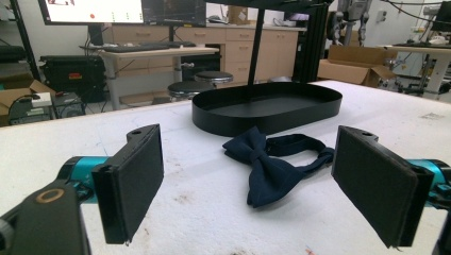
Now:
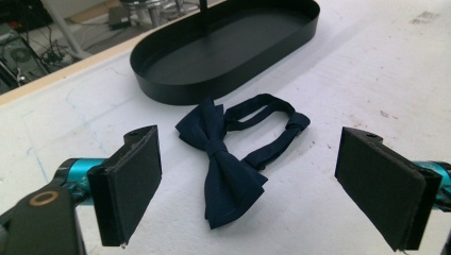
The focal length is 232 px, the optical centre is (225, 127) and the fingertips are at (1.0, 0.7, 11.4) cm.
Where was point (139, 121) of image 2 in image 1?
[191, 141]
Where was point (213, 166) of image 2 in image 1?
[257, 165]
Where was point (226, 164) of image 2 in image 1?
[269, 161]
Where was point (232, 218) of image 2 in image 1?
[273, 199]
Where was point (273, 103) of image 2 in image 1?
[307, 140]
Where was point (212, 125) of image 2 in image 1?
[257, 141]
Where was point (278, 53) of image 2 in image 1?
[306, 117]
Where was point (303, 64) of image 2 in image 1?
[329, 128]
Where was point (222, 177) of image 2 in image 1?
[265, 172]
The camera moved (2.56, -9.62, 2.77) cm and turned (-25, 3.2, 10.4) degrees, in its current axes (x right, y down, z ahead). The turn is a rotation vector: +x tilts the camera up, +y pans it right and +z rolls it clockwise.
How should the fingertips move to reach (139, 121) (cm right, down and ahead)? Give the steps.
Same point in image 1: (191, 141)
Lens distortion: small
Corrected for the turn = (191, 141) rotated by (25, -3.2, -10.4) degrees = (168, 44)
Disparity in y = 44 − 121 = -77 px
Pixels from centre = 44 − 127 = -83 px
Depth = (focal length × move down − pixels from centre × move ahead) / disparity = (232 × (-9.62) − (-83) × 2.77) / (-77) = (-2231.84 − (-229.91)) / (-77) = -2001.93 / (-77) = 26.0 cm
Right of the camera = (x − centre x) × depth / focal length = (139 − 225) × 26.0 / 232 = -9.6 cm
Down from the camera = (y − centre y) × depth / focal length = (121 − 127) × 26.0 / 232 = -0.7 cm
Offset = (right, down, depth) − fingertips = (-9.6, -0.7, 26.0) − (1.0, 0.7, 11.4) = (-10.6, -1.4, 14.6) cm
If I closed now, would that point be between the fingertips? no
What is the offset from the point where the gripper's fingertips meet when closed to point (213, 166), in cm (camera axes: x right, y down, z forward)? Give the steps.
Same point in image 1: (257, 165)
Lens distortion: small
Corrected for the turn = (257, 165) rotated by (25, -3.2, -10.4) degrees = (242, 57)
Disparity in y = 57 − 166 = -109 px
Pixels from centre = 57 − 127 = -70 px
Depth = (focal length × move down − pixels from centre × move ahead) / disparity = (232 × (-9.62) − (-70) × 2.77) / (-109) = (-2231.84 − (-193.9)) / (-109) = -2037.94 / (-109) = 18.7 cm
Right of the camera = (x − centre x) × depth / focal length = (213 − 225) × 18.7 / 232 = -1.0 cm
Down from the camera = (y − centre y) × depth / focal length = (166 − 127) × 18.7 / 232 = 3.1 cm
Offset = (right, down, depth) − fingertips = (-1.0, 3.1, 18.7) − (1.0, 0.7, 11.4) = (-2.0, 2.4, 7.3) cm
If I closed now, would that point be between the fingertips? no
